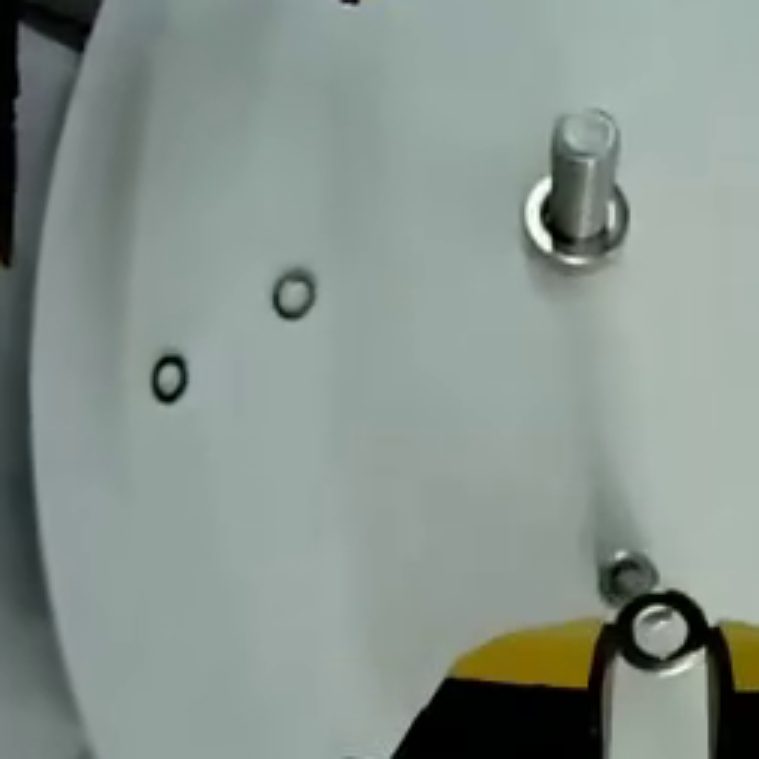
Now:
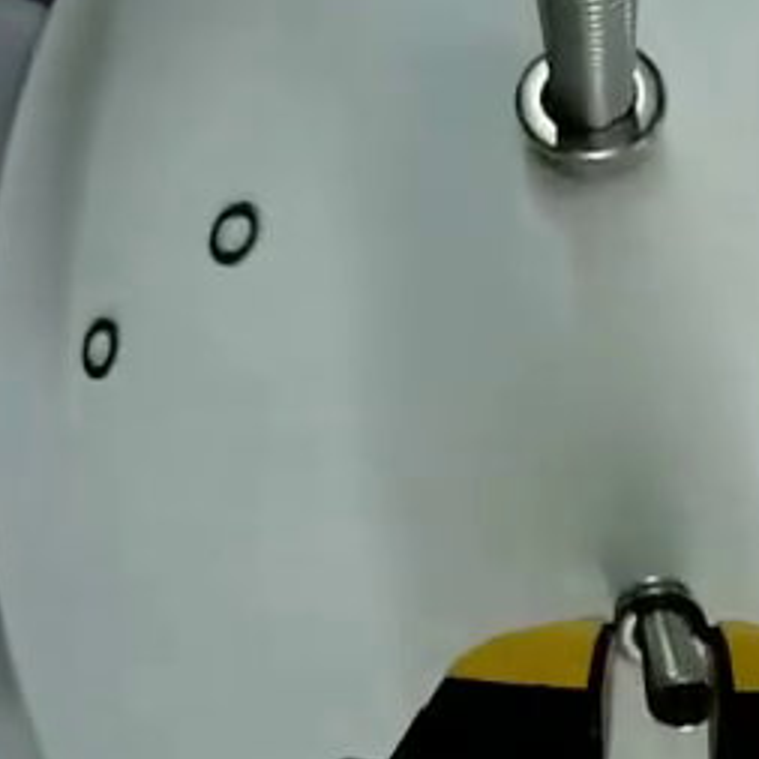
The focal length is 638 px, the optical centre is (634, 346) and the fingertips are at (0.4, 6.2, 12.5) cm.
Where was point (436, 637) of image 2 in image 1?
[442, 639]
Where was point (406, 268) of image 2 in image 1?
[436, 334]
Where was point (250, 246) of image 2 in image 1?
[308, 307]
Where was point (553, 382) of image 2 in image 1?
[550, 426]
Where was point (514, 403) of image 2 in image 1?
[522, 442]
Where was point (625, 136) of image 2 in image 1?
[600, 247]
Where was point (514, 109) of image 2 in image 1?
[518, 215]
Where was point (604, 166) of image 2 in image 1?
[584, 267]
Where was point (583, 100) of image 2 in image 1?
[572, 219]
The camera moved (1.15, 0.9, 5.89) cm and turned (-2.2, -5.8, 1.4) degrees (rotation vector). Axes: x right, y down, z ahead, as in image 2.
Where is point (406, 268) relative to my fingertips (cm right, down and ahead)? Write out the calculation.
Same point in image 1: (436, 334)
Lens distortion: small
Without the rotation = (436, 334) rotated by (2.2, 5.8, -1.4) degrees = (504, 314)
Disparity in x = 504 - 406 = 98 px
Pixels from centre = 504 - 634 = -130 px
Depth = (focal length × move right - pixels from centre × move ahead) / disparity = (638 × 1.15 - (-130) × 5.89) / 98 = (733.7 - (-765.7)) / 98 = 1499.4 / 98 = 15.3 cm
Right of the camera ≈ -5.7 cm
Down from the camera ≈ -2.0 cm
Offset = (right, down, depth) - fingertips = (-5.7, -2.0, 15.3) - (0.4, 6.2, 12.5) = (-6.1, -8.2, 2.8) cm
Between the fingers? no
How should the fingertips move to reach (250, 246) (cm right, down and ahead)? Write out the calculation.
Same point in image 1: (308, 307)
Lens distortion: too large to triangulate
Depth ≈ 15.2 cm
Right of the camera ≈ -10.6 cm
Down from the camera ≈ -2.8 cm
Offset = (right, down, depth) - fingertips = (-10.6, -2.8, 15.2) - (0.4, 6.2, 12.5) = (-11.0, -9.0, 2.7) cm
Between the fingers? no
